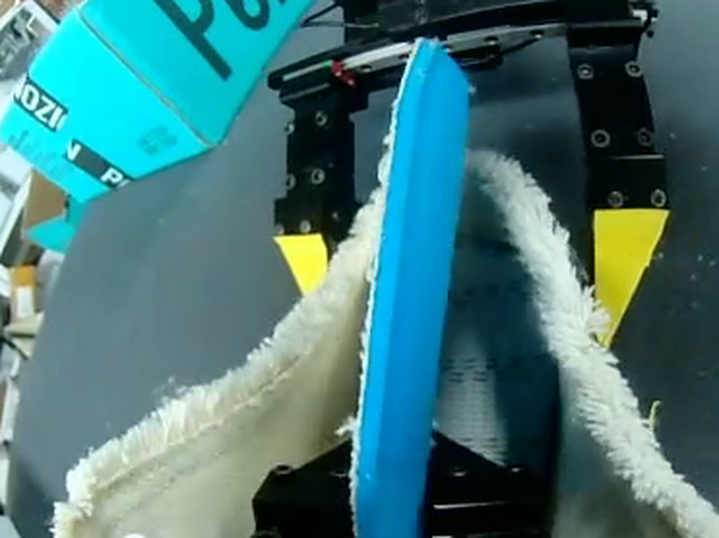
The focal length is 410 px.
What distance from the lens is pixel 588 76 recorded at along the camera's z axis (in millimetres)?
91

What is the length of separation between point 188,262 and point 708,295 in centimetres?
25.4

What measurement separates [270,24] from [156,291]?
0.252 metres

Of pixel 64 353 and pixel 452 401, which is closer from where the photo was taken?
pixel 452 401

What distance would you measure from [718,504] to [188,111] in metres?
0.350

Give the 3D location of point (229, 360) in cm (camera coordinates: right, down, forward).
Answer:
(-6.1, 4.2, 18.0)

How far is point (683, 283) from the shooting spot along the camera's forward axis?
0.106 metres

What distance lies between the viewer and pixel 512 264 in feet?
0.424

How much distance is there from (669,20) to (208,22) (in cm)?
31.9

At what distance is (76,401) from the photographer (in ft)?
0.777

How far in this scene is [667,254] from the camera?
0.113 metres

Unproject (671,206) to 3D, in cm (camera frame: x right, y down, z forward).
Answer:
(11.4, -2.5, 11.9)

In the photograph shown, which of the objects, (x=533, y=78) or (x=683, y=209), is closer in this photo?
(x=683, y=209)

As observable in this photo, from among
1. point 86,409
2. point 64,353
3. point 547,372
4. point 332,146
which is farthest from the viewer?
point 64,353

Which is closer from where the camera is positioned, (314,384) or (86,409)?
(314,384)

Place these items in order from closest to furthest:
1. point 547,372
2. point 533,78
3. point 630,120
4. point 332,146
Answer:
point 630,120
point 547,372
point 332,146
point 533,78

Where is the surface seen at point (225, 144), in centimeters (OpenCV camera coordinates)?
(-9.7, -9.0, 27.6)

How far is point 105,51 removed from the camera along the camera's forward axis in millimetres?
199

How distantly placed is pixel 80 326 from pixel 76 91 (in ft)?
0.597

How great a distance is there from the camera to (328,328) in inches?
4.03

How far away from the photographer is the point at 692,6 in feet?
0.503

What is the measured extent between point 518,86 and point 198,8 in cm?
24.1

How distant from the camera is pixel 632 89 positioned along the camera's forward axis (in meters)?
0.085
